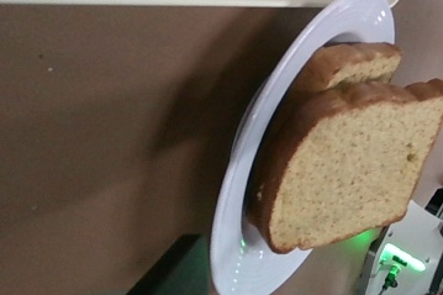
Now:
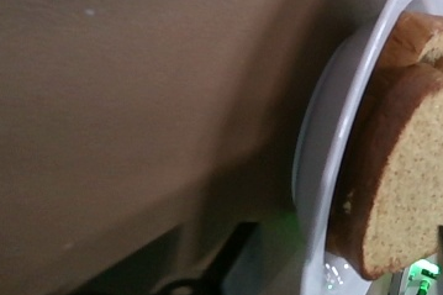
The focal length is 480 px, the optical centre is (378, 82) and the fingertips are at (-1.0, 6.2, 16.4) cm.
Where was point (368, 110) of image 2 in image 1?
[280, 125]
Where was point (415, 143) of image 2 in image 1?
[314, 153]
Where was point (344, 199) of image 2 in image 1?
[257, 190]
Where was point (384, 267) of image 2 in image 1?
[293, 244]
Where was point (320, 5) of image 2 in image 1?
[252, 40]
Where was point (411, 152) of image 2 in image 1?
[311, 159]
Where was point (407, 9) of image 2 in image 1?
[326, 45]
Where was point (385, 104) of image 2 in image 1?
[292, 121]
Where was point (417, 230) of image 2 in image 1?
[325, 218]
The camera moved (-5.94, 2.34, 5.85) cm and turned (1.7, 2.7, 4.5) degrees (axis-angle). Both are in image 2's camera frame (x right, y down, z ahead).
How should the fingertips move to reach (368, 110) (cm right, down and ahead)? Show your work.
Same point in image 1: (280, 125)
Lens distortion: small
Corrected for the turn = (280, 125) rotated by (-1.7, -2.7, -4.5) degrees = (260, 148)
Disparity in x = 260 - 368 = -108 px
Pixels from centre = 260 - 378 = -118 px
Depth = (focal length * move right - pixels from centre * move ahead) / disparity = (480 * (-5.94) - (-118) * 5.85) / (-108) = (-2851.2 - (-690.3)) / (-108) = -2160.9 / (-108) = 20.0 cm
Right of the camera = (x - centre x) * depth / focal length = (368 - 378) * 20.0 / 480 = -0.4 cm
Down from the camera = (y - centre y) * depth / focal length = (110 - 82) * 20.0 / 480 = 1.2 cm
Offset = (right, down, depth) - fingertips = (-0.4, 1.2, 20.0) - (-1.0, 6.2, 16.4) = (0.6, -5.0, 3.6) cm
If I closed now, would that point be between the fingertips? no
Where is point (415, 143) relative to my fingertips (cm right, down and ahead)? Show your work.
Same point in image 1: (314, 153)
Lens distortion: small
Corrected for the turn = (314, 153) rotated by (-1.7, -2.7, -4.5) degrees = (297, 174)
Disparity in x = 297 - 415 = -118 px
Pixels from centre = 297 - 378 = -81 px
Depth = (focal length * move right - pixels from centre * move ahead) / disparity = (480 * (-5.94) - (-81) * 5.85) / (-118) = (-2851.2 - (-473.85)) / (-118) = -2377.35 / (-118) = 20.1 cm
Right of the camera = (x - centre x) * depth / focal length = (415 - 378) * 20.1 / 480 = 1.5 cm
Down from the camera = (y - centre y) * depth / focal length = (143 - 82) * 20.1 / 480 = 2.6 cm
Offset = (right, down, depth) - fingertips = (1.5, 2.6, 20.1) - (-1.0, 6.2, 16.4) = (2.5, -3.6, 3.7) cm
If I closed now, would that point be between the fingertips? no
